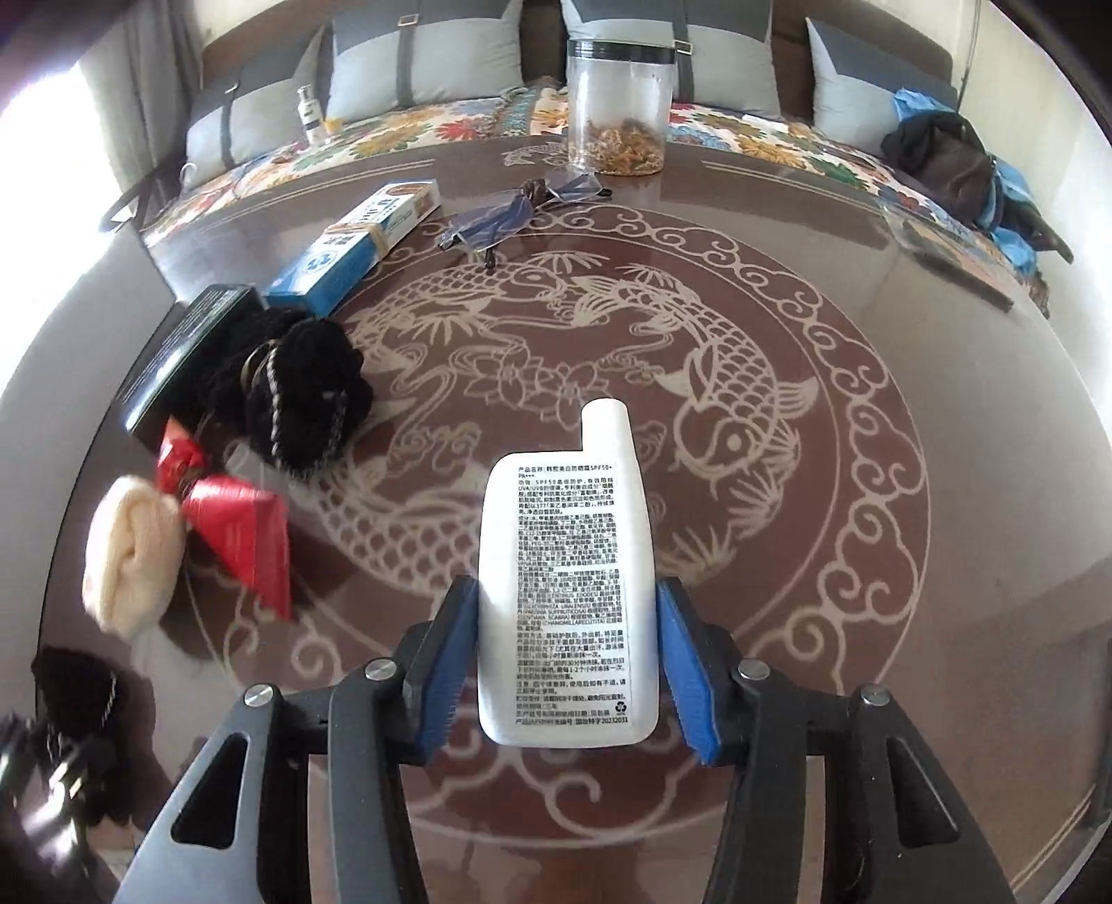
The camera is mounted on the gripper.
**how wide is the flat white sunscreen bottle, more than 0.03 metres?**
yes

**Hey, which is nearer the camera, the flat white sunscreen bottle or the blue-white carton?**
The flat white sunscreen bottle, it seems.

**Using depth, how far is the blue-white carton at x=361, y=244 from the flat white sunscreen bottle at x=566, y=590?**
approx 0.219 metres

